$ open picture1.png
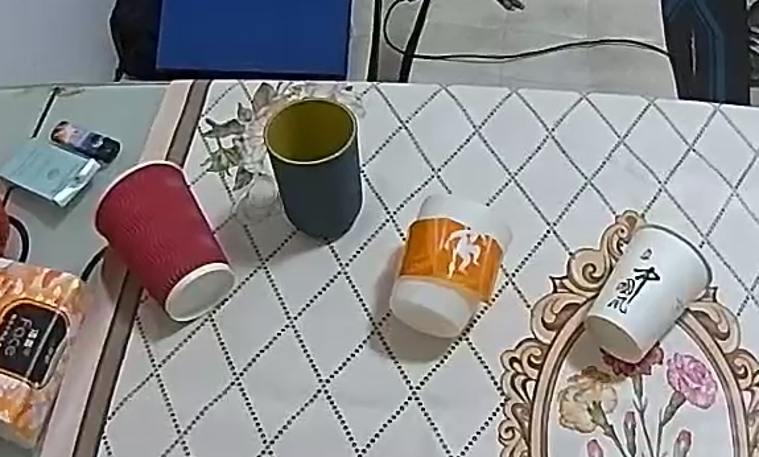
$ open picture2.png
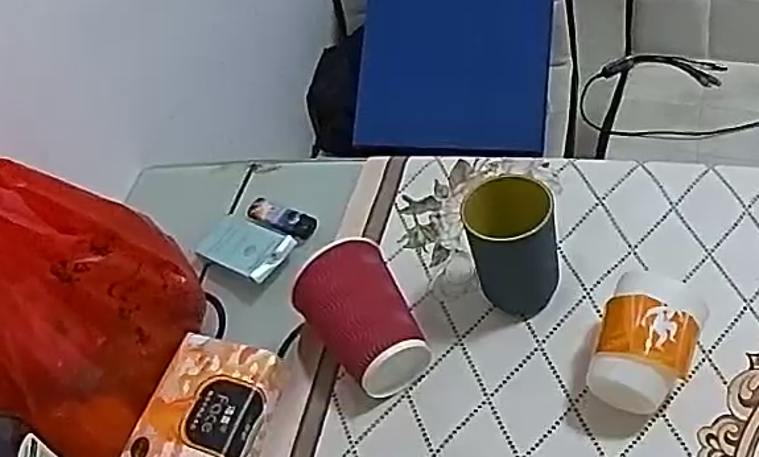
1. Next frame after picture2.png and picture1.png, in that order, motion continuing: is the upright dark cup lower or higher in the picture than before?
higher
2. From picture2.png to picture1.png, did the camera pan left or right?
right
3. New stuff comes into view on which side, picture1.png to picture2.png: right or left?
left
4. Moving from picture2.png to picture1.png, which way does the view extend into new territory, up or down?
down
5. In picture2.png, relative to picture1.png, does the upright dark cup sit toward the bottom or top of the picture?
bottom
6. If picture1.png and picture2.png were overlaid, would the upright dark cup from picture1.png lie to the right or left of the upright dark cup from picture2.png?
left
